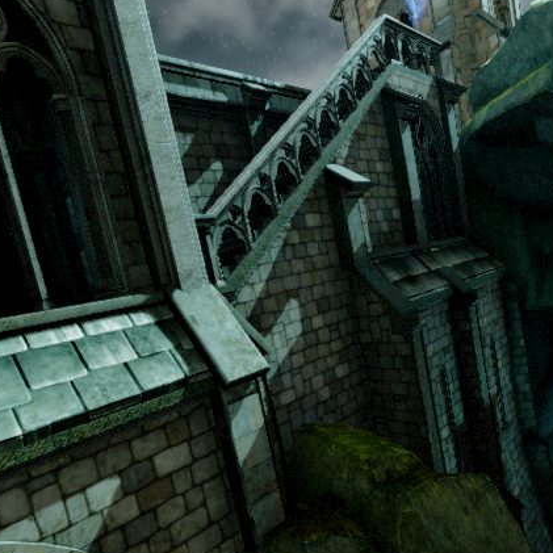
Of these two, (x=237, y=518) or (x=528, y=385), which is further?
(x=528, y=385)

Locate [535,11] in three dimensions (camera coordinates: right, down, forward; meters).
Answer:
(6.04, -6.06, 10.35)

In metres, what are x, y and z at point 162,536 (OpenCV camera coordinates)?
(-1.49, 3.42, 5.19)

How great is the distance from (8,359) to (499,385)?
45.8 ft

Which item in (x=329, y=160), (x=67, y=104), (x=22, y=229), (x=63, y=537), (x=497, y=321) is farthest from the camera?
(x=497, y=321)

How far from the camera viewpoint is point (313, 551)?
5270 mm

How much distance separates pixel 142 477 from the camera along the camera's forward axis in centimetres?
517

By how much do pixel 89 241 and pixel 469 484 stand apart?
788 cm

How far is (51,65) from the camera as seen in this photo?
6179mm

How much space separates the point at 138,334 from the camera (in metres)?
5.80

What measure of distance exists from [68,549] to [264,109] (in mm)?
11301

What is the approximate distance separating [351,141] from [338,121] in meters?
0.71

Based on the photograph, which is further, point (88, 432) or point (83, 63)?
point (83, 63)

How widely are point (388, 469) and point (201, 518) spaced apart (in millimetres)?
2792

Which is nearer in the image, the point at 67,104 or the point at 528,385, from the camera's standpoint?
the point at 67,104

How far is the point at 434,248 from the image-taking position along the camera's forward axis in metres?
12.9

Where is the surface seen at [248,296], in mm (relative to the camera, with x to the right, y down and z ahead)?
(-530, 437, 8477)

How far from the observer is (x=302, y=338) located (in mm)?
9266

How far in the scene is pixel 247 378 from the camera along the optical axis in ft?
18.9

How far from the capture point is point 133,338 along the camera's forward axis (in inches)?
225

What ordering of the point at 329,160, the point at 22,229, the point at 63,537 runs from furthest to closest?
1. the point at 329,160
2. the point at 22,229
3. the point at 63,537

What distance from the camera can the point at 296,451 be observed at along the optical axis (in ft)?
22.9

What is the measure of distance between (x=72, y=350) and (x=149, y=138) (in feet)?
10.5
